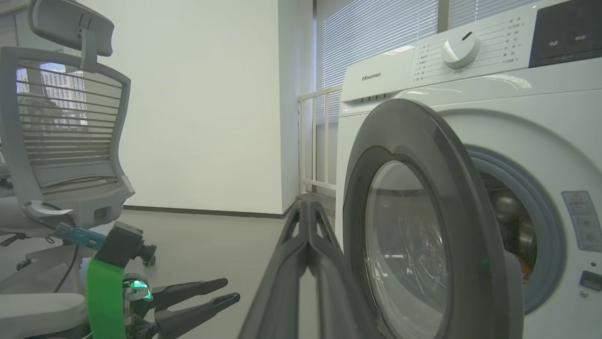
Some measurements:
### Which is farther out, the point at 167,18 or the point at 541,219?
The point at 167,18 lies farther out.

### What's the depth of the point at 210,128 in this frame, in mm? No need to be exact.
Roughly 1731 mm from the viewpoint.

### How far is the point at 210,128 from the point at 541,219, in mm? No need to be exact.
Around 1785 mm.

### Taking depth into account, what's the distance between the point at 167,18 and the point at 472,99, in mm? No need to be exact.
Roughly 1981 mm.

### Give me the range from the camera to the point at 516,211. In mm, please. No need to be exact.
Its depth is about 344 mm.

